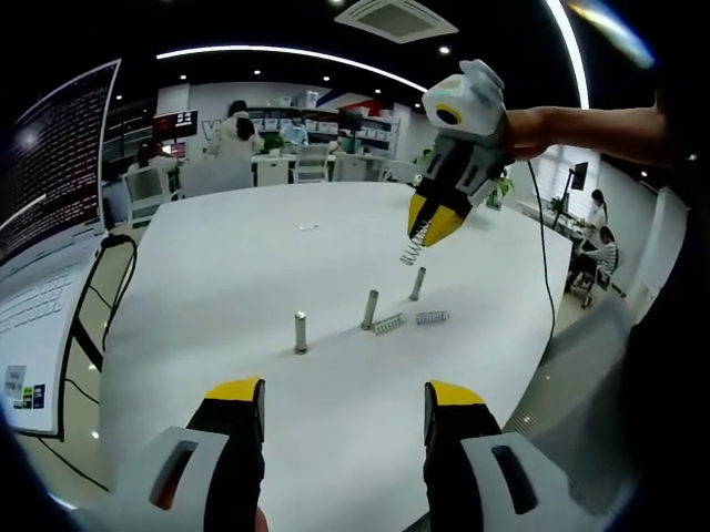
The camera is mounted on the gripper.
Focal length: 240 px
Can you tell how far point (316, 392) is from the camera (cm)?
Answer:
22.5 centimeters
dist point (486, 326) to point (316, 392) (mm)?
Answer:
289 millimeters
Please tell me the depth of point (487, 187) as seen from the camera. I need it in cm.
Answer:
18.7 centimeters
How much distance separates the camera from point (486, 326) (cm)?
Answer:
33.7 centimeters
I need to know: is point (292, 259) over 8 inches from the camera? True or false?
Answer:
true
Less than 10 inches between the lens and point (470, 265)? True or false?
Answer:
false
